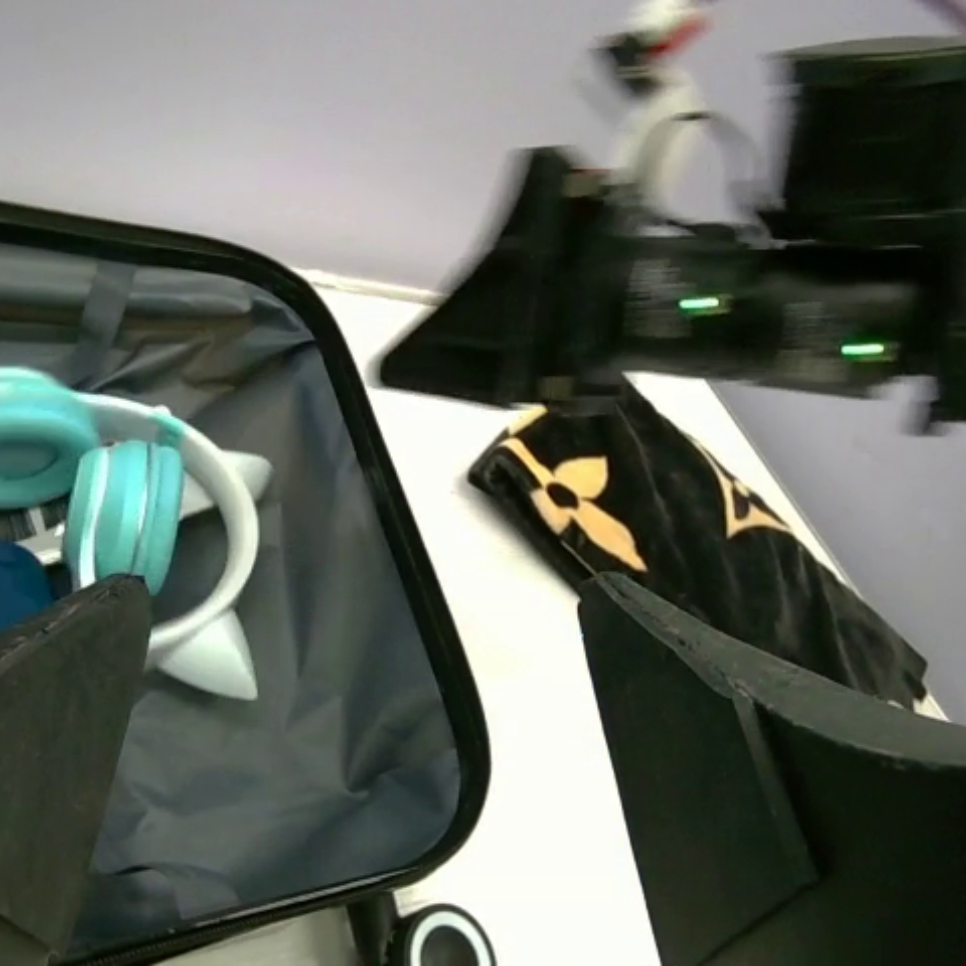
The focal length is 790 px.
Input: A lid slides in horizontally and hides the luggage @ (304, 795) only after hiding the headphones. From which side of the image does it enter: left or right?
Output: left
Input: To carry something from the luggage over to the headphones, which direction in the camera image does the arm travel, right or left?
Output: left
